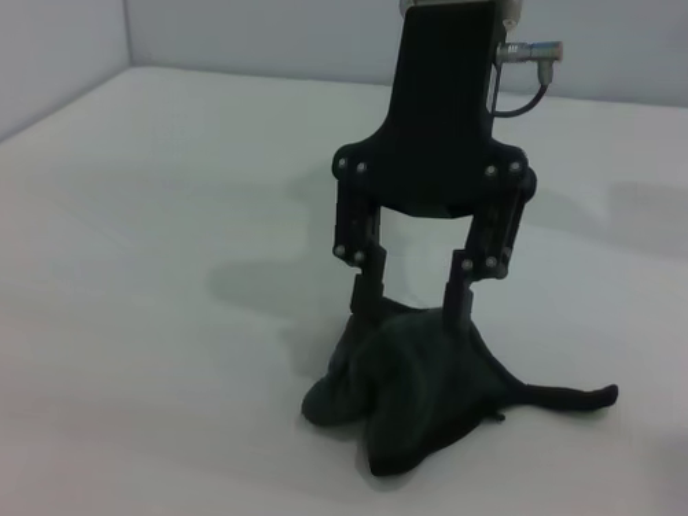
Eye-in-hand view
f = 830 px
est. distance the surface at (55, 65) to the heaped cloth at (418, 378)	525 millimeters
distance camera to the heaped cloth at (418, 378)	374 millimeters
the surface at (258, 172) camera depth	652 millimeters
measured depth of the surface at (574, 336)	465 millimeters
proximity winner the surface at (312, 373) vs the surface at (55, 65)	The surface at (312, 373)
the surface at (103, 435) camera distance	378 millimeters
